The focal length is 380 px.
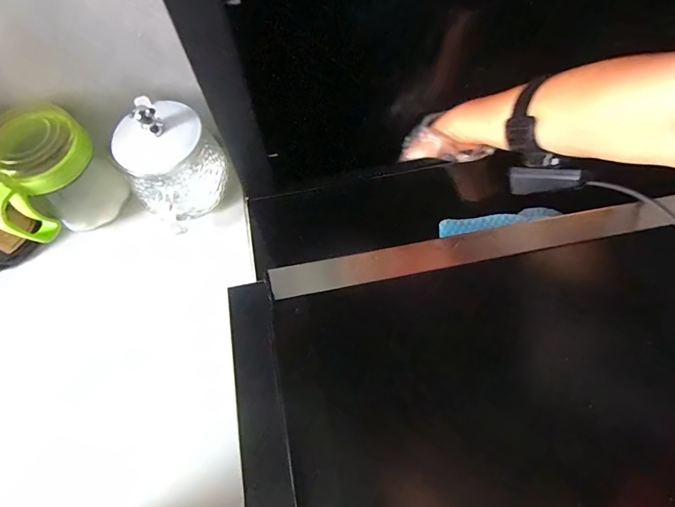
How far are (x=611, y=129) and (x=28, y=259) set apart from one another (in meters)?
0.55

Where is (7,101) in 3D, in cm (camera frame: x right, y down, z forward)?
(-29.9, -13.8, 34.3)

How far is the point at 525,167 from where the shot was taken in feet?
1.24

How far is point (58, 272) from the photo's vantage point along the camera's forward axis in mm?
391

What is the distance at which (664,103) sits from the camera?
0.26 meters

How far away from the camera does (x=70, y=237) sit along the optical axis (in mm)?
405

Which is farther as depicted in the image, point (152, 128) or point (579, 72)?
point (152, 128)

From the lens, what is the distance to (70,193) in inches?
14.43

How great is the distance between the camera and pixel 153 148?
1.116ft

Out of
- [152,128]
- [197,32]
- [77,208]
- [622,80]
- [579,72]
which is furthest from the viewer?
[77,208]

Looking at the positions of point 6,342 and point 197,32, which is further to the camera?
point 6,342

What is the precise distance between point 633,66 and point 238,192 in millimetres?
355

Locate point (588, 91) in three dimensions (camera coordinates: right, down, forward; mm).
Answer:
(193, -125, 290)

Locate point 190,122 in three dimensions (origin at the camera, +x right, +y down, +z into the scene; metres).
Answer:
(-0.136, -0.122, 0.351)

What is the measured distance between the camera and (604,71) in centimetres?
28.4

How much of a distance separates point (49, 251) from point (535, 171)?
1.657 feet

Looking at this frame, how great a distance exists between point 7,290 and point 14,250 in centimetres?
4.2

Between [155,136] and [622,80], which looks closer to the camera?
[622,80]

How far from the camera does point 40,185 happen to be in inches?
12.83

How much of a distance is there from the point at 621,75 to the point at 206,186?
0.36 metres

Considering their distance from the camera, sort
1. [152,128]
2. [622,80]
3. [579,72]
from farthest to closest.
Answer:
[152,128] → [579,72] → [622,80]

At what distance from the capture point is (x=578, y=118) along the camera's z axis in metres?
0.30

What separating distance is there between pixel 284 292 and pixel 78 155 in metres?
0.24
